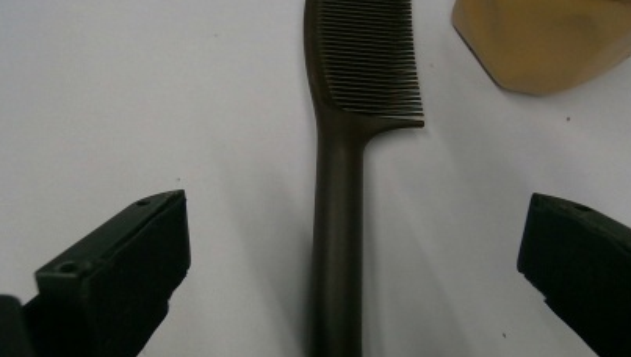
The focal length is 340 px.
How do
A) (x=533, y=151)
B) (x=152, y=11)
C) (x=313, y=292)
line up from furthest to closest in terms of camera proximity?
(x=152, y=11) > (x=533, y=151) > (x=313, y=292)

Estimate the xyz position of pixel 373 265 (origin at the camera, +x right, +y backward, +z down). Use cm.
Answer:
(2.3, -13.7, 3.5)

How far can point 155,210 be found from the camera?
75 millimetres

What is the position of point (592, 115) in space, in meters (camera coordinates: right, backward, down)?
(0.124, -0.150, -0.028)

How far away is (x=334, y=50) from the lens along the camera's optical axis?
153mm

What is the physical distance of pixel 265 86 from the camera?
0.16 meters

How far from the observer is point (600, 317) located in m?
0.07

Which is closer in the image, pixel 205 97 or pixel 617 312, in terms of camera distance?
pixel 617 312

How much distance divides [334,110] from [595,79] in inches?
4.85

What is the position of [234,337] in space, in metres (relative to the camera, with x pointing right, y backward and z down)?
(-0.031, -0.132, 0.062)

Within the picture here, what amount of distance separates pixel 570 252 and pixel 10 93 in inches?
8.96

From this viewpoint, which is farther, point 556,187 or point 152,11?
point 152,11

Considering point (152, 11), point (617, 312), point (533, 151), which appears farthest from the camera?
point (152, 11)

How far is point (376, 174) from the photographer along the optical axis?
146 millimetres

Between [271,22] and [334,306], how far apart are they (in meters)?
0.13

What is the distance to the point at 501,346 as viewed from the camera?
128mm

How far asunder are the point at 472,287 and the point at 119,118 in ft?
0.56

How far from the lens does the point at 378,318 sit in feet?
0.43

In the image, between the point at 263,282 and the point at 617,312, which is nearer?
the point at 617,312

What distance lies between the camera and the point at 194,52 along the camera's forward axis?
0.540 ft

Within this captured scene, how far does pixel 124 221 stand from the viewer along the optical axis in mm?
71

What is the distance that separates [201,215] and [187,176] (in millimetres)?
19

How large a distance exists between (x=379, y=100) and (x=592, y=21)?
0.245 ft
